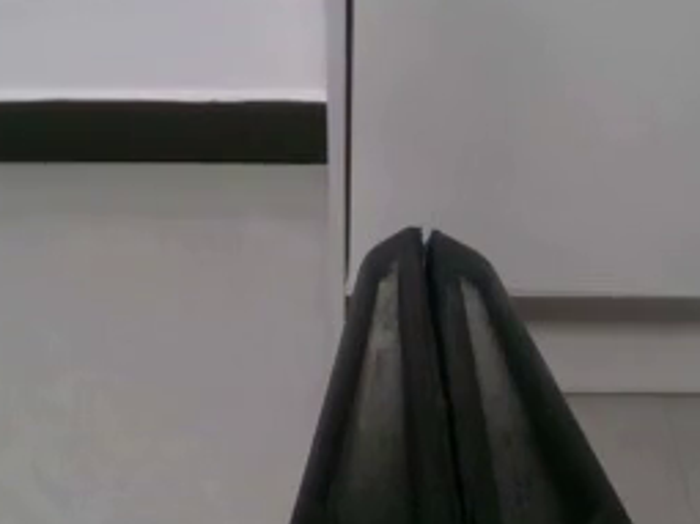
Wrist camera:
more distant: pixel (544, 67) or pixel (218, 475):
pixel (218, 475)
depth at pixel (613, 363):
76 centimeters
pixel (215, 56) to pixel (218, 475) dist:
38 centimeters
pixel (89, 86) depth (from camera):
85 centimeters
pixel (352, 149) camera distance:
53 centimeters
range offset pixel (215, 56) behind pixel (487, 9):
36 centimeters
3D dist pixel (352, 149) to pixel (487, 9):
12 centimeters
